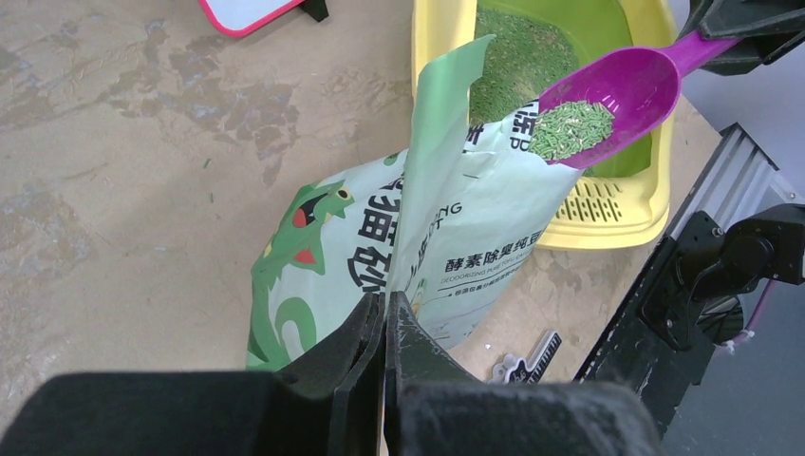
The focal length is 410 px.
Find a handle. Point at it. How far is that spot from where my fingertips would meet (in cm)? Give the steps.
Where the fingertips would meet: pixel (387, 301), depth ≈ 14.8 cm
Handle: pixel (694, 49), depth ≈ 27.1 cm
Forward = object depth − fingertip depth = 27.1 − 14.8 = 12.3 cm
Right of the fingertips ≈ 20.0 cm
Down from the fingertips ≈ -14.7 cm
Distance = √(forward² + right² + down²) = √(12.3² + 20.0² + (-14.7)²) = 27.7 cm
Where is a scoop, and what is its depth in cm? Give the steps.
Pixel: (629, 81)
Edges: (618, 49), (659, 123)
Size in the image = √((659 − 618)² + (123 − 49)²) = 85 px
True size ≈ 5.7 cm
Depth = focal length × true size ÷ size in the image = 410 × 5.7 ÷ 85 = 27.5 cm
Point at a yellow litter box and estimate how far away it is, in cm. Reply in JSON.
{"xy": [613, 211], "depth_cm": 39.1}
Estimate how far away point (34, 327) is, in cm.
30.6
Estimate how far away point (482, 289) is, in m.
0.260
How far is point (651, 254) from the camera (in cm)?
52.4
